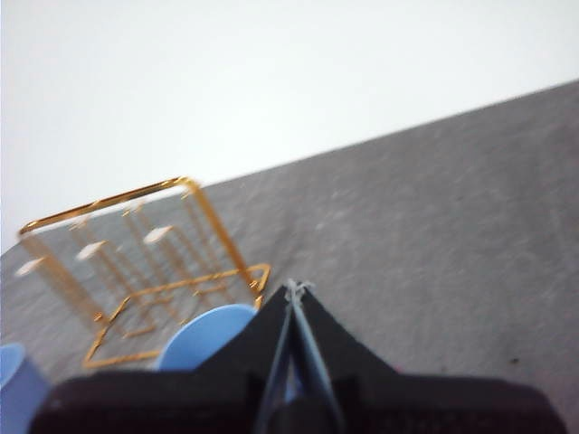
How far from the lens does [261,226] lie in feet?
2.072

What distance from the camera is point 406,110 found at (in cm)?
74.7

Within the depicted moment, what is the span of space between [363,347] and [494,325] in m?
0.294

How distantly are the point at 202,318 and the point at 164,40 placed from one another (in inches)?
23.89

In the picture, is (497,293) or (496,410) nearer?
(496,410)

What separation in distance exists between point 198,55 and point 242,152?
19.7 centimetres

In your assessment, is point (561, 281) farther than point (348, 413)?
Yes

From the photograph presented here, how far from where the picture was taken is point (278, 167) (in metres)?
0.818

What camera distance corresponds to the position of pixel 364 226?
1.738 ft

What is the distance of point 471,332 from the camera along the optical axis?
34.0 centimetres

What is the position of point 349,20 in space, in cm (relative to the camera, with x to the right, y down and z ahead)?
(8.8, -32.6, 68.3)

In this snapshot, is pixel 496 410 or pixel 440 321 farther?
pixel 440 321

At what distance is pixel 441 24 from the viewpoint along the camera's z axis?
668 mm

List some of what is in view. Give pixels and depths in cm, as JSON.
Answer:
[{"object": "rack", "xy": [109, 203], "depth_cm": 42.1}]

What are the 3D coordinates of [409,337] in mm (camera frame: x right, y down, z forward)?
(99, 107, 359)

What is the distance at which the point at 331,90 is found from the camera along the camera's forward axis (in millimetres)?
748

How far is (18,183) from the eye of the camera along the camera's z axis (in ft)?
3.109

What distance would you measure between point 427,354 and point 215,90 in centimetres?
62.0
